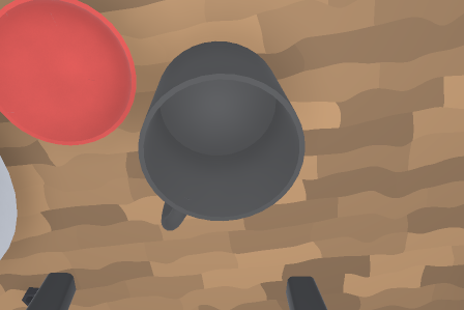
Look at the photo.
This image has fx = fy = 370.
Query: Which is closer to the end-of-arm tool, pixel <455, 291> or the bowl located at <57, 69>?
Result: The bowl located at <57, 69>.
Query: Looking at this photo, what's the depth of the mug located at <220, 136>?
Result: Approx. 28.3 cm.
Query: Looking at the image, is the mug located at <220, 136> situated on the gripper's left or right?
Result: Right.
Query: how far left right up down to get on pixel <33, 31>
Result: Left: 11.0 cm, then up: 5.8 cm.
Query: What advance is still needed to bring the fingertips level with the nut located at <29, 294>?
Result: Approx. 15.2 cm.
